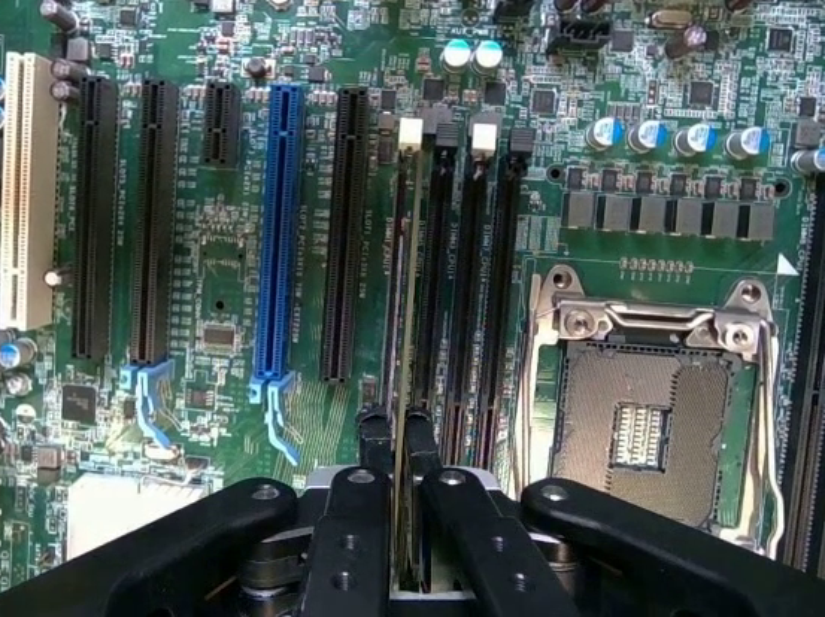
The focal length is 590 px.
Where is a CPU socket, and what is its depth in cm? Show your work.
Pixel: (645, 407)
Edge pixels: (517, 397), (773, 415)
Size in pixels = √((773 - 517)² + (415 - 397)²) = 257 px
Real size ≈ 7.9 cm
Depth = focal length · real size / size in pixels = 590 · 7.9 / 257 = 18.1 cm
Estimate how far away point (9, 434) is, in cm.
20.1
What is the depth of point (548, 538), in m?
0.098
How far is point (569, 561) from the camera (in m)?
0.097
